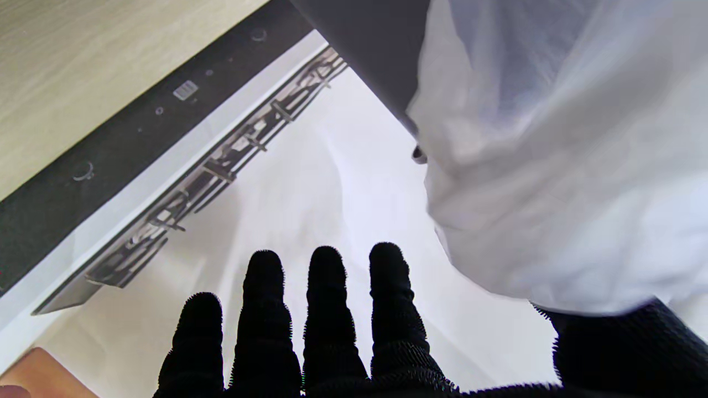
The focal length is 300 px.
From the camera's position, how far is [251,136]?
14.81 inches

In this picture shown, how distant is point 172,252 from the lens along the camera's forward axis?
0.318m

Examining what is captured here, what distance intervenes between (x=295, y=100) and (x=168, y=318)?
0.961ft

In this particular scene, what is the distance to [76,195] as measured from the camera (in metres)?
0.309

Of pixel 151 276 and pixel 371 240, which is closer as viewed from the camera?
pixel 151 276

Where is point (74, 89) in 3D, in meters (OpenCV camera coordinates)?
(-0.240, -0.099, 0.266)

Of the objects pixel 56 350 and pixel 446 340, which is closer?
pixel 56 350

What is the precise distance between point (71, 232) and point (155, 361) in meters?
0.153

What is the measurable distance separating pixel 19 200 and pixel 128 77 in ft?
0.532

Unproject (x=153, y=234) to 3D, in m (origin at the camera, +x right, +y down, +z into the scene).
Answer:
(-0.201, 0.036, 0.318)

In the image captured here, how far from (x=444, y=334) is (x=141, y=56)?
0.452 meters

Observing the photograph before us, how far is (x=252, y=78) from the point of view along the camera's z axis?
0.399 meters

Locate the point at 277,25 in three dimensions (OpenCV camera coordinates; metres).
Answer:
(-0.095, -0.248, 0.427)

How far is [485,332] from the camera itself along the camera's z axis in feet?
1.222

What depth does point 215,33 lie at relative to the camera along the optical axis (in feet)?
1.209

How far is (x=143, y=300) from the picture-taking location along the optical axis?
29.5 centimetres

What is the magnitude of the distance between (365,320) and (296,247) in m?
0.114

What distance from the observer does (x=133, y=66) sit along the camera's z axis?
0.301 m

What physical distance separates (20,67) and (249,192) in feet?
0.681

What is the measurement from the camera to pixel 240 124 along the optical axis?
378 mm
